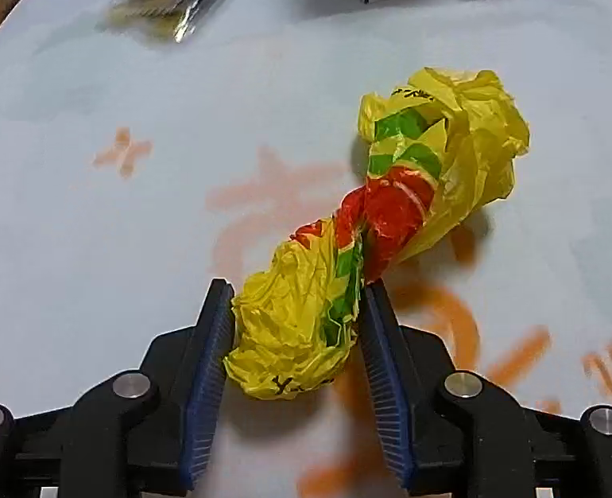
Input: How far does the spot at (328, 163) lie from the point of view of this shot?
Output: 16.3 cm.
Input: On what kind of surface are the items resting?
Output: A pale cloth-like surface with orange markings
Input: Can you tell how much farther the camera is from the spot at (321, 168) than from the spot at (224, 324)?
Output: Looks like 5.6 cm.
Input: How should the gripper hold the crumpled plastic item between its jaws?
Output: Gently but firmly, without tearing it
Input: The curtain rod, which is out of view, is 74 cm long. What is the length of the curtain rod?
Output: 74 cm
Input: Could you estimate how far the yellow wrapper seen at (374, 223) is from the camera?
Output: The depth is 11.4 cm.
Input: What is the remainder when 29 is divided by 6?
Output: 5
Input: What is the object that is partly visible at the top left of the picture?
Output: It is a shiny, partly transparent wrapper with a yellowish tint.
